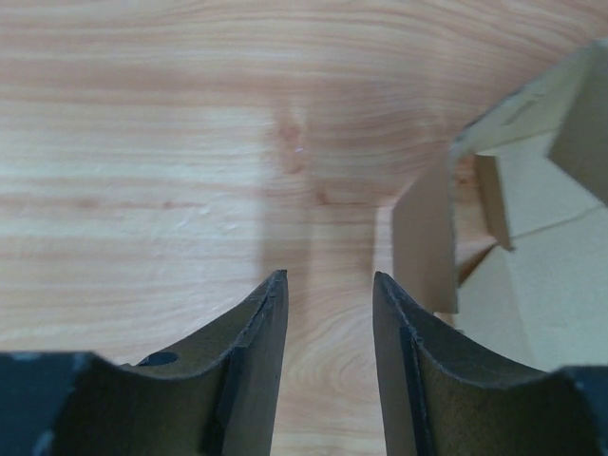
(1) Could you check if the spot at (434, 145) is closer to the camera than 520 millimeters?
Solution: Yes.
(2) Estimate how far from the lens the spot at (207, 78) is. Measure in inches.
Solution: Approximately 8.1 inches.
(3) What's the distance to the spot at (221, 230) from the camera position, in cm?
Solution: The camera is 20.8 centimeters from the spot at (221, 230).
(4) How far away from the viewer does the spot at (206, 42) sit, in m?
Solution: Close to 0.205 meters.
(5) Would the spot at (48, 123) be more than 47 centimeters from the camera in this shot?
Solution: No.
